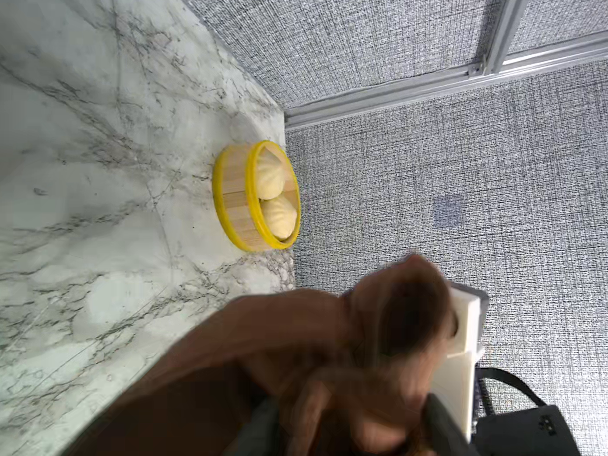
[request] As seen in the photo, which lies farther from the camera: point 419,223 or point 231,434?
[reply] point 419,223
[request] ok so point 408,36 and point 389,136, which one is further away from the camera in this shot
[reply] point 389,136
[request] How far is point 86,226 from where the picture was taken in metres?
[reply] 0.279m
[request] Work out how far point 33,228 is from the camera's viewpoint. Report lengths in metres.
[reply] 0.245m
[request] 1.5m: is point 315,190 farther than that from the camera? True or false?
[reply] false
